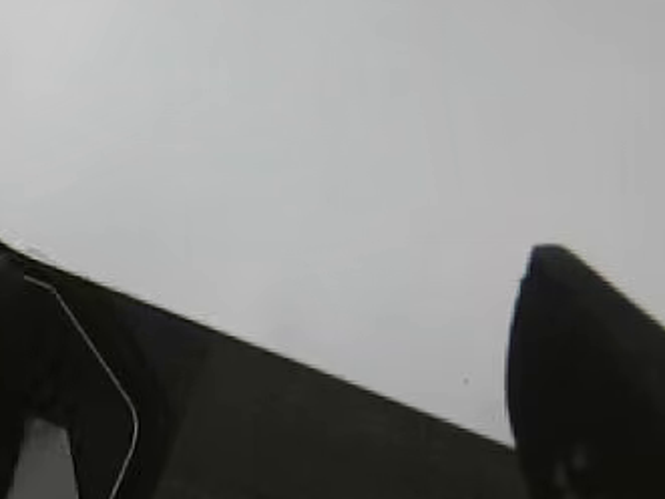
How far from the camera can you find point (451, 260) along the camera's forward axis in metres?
0.287

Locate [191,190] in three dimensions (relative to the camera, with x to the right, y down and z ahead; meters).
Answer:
(-0.040, -0.017, 0.280)

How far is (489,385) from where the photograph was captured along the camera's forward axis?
11.38 inches

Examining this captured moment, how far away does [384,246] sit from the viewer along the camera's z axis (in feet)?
0.936

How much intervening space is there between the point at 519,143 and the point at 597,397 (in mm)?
196

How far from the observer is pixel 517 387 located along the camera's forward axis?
124mm

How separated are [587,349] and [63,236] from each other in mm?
204

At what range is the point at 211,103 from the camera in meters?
0.280

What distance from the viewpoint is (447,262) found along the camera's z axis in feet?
0.942

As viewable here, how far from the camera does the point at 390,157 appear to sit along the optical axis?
285mm

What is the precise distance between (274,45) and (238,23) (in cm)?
1.2

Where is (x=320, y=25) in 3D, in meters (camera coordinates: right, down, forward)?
(-0.003, -0.065, 0.282)

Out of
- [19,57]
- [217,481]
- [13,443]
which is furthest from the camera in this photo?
[217,481]

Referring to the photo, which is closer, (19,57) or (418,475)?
(19,57)

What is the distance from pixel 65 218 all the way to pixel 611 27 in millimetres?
169

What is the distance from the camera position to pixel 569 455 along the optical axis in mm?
108

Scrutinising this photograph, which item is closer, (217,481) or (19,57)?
(19,57)

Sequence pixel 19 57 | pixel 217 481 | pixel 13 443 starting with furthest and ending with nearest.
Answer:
pixel 217 481 → pixel 19 57 → pixel 13 443

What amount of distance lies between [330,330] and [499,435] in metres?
0.056

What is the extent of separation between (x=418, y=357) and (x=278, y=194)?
6.1cm

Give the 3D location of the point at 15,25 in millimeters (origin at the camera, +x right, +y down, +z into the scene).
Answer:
(-91, -64, 275)

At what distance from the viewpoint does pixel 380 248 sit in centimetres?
28.5

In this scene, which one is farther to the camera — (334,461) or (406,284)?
(334,461)
